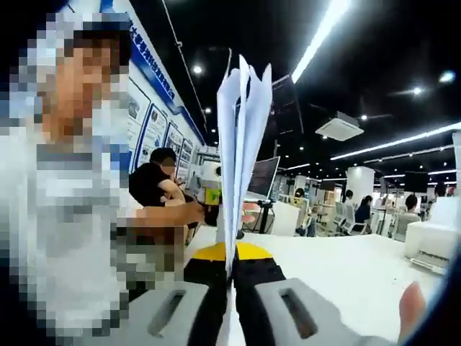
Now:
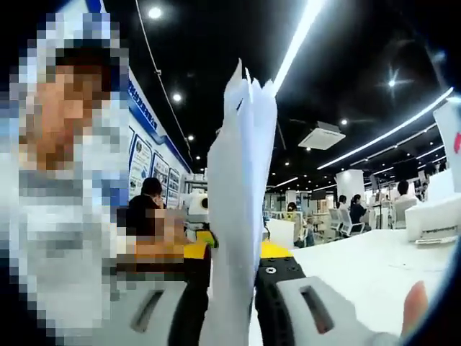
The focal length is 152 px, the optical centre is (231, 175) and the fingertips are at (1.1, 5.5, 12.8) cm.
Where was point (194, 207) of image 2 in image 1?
[207, 174]
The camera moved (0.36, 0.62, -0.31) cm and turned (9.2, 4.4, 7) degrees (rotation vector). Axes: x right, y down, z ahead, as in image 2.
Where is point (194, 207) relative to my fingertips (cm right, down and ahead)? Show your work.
Same point in image 1: (207, 174)
Lens distortion: small
With the camera's turn undone = (207, 174) rotated by (-9.2, -4.4, -7) degrees = (196, 202)
Parallax in y = 202 − 207 = -5 px, too small to triangulate
Depth by eye ≈ 30.7 cm
Right of the camera ≈ -7.8 cm
Down from the camera ≈ 6.8 cm
From the fingertips = (right, down, depth) − fingertips = (-7.8, 6.8, 30.7) − (1.1, 5.5, 12.8) = (-8.9, 1.3, 17.9) cm
Between the fingers? no
